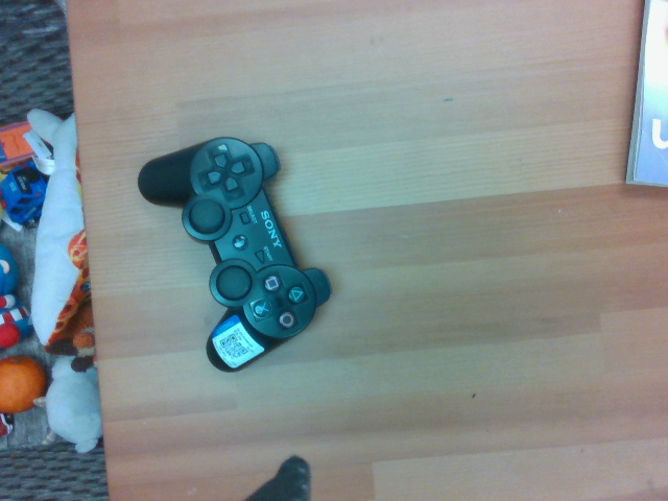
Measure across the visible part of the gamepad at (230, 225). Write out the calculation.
Actual size: about 13.8 cm
Opposite edges: (197, 145), (279, 344)
Size in the image = sqrt((279 - 197)^2 + (344 - 145)^2) = 215 px
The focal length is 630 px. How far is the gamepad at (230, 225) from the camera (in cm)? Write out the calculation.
Depth = focal length * actual size / size in the image = 630 * 13.8 / 215 = 40.4 cm
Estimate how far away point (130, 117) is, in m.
0.447
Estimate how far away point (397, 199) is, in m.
0.440
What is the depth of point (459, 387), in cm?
43.5
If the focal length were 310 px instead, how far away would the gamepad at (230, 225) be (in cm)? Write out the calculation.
Depth = focal length * actual size / size in the image = 310 * 13.8 / 215 = 19.9 cm
